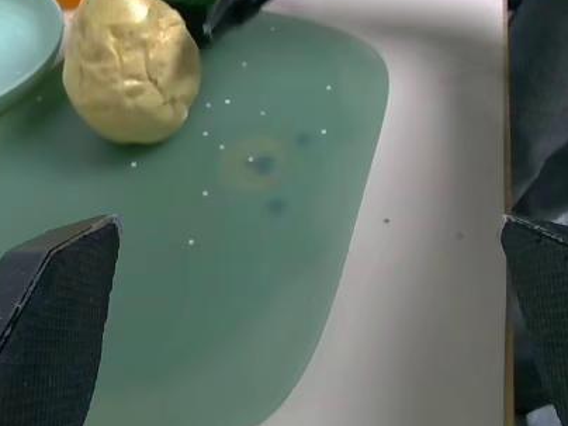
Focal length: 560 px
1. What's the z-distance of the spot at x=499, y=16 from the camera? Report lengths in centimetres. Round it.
43
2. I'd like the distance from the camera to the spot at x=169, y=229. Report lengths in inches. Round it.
10
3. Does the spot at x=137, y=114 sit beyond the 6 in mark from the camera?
Yes.
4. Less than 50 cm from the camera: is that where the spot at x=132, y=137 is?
Yes.
